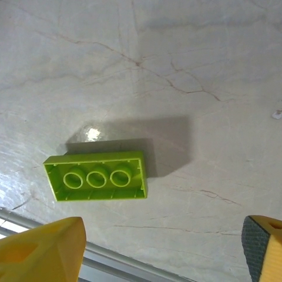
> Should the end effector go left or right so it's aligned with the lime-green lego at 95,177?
left
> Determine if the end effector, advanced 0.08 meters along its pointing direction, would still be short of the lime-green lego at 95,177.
no
